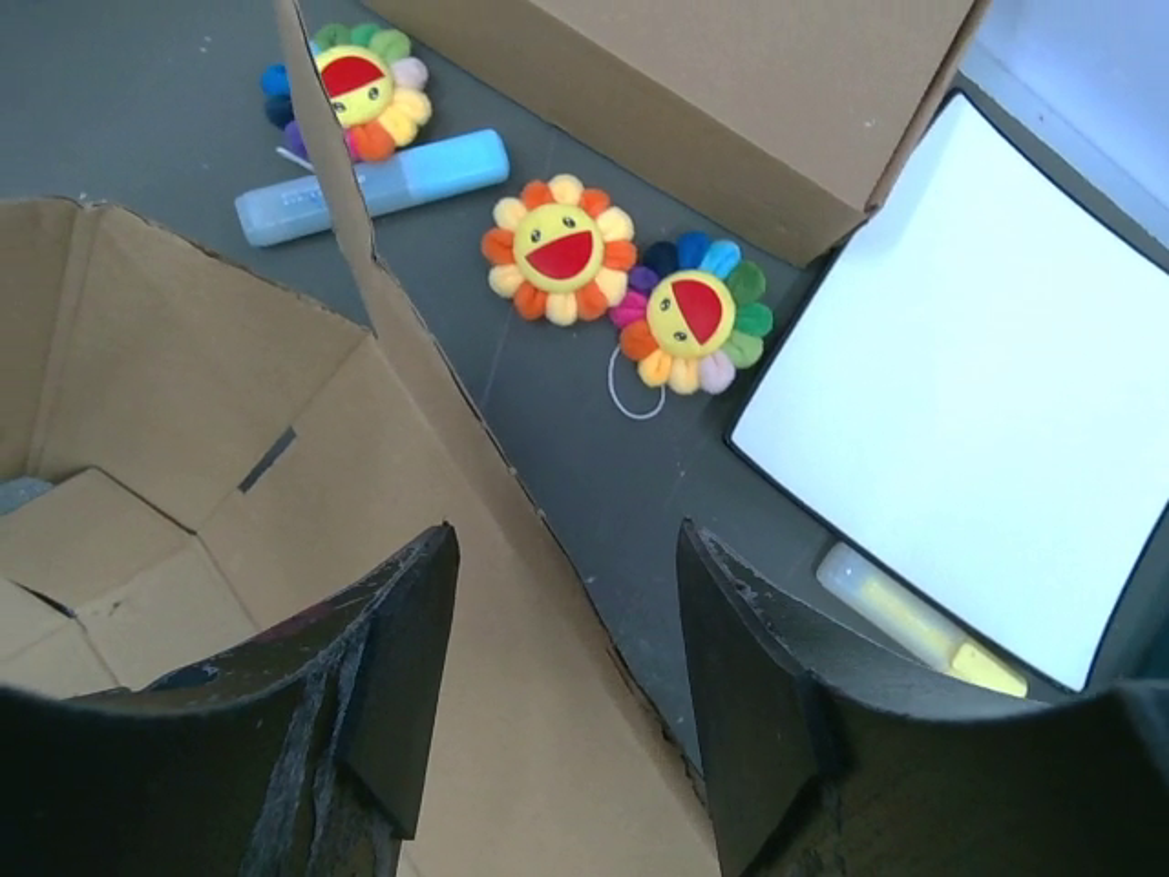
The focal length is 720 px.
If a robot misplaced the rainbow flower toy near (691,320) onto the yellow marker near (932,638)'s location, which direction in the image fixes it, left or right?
left
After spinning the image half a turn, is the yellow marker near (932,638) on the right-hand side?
no
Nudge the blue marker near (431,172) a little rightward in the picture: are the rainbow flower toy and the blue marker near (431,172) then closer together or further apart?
closer together
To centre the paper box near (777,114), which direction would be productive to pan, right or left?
right
